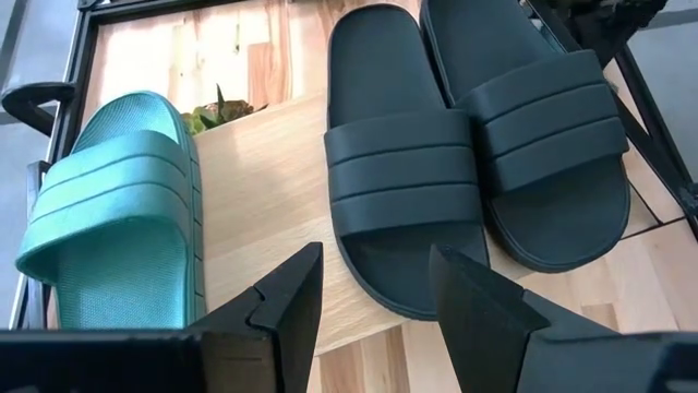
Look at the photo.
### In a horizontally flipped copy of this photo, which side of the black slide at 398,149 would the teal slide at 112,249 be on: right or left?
right

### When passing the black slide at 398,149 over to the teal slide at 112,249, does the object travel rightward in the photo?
no

